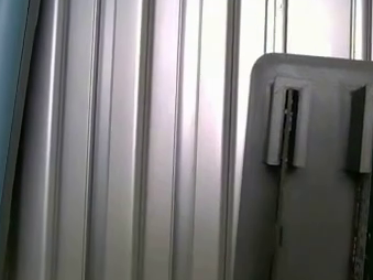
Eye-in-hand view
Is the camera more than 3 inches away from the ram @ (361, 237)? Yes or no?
Yes
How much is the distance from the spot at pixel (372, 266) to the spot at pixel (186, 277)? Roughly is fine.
Around 3 inches
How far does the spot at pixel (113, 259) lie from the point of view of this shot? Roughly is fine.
Around 8 inches
